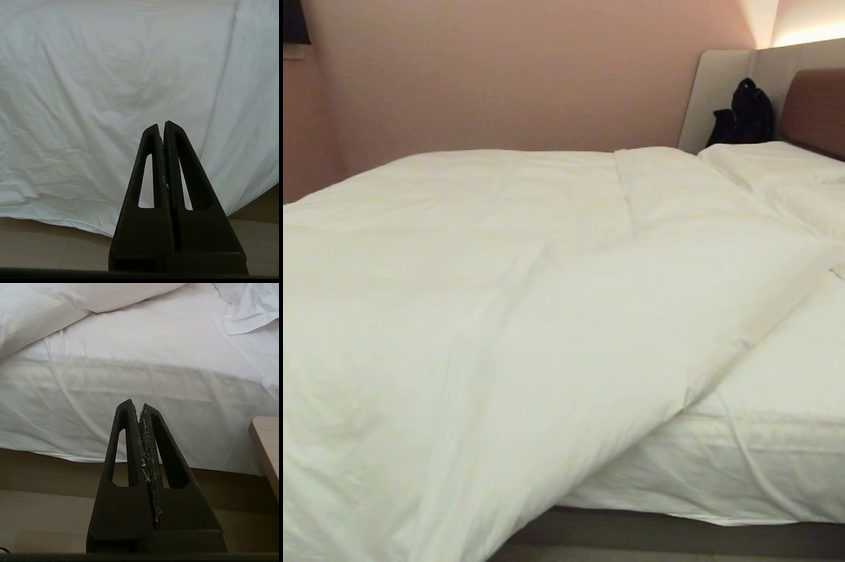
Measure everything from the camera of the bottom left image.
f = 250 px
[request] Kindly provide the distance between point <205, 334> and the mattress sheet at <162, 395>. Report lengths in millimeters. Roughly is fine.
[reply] 139
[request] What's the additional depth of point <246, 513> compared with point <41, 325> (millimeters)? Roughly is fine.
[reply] 436
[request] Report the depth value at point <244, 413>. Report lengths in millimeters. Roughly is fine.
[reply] 438
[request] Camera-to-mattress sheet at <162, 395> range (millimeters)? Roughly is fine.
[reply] 432
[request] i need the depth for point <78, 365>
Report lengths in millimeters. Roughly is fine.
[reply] 417
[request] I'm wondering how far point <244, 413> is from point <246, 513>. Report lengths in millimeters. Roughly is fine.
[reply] 542
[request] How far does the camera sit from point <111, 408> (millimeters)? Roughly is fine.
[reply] 450
